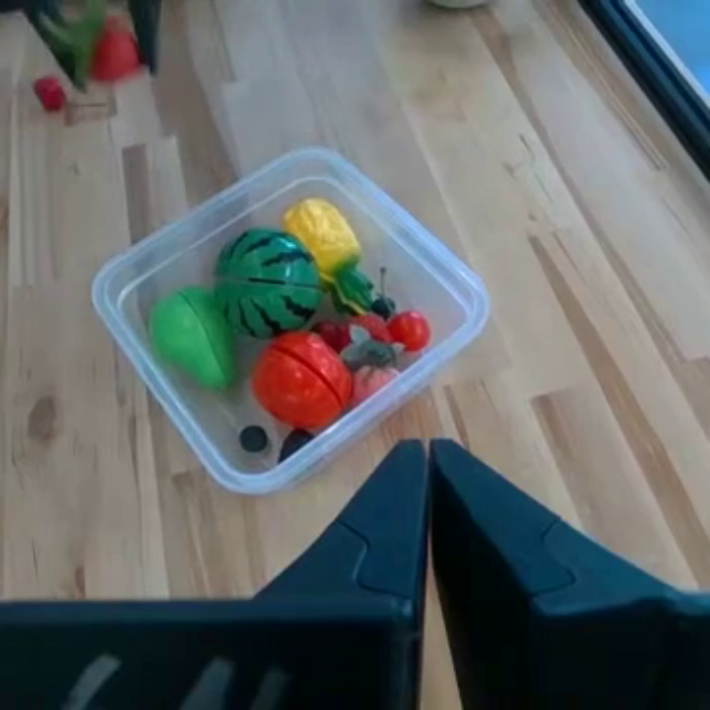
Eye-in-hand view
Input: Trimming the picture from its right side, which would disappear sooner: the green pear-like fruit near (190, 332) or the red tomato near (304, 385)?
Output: The red tomato
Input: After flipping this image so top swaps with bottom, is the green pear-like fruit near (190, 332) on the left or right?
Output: Left
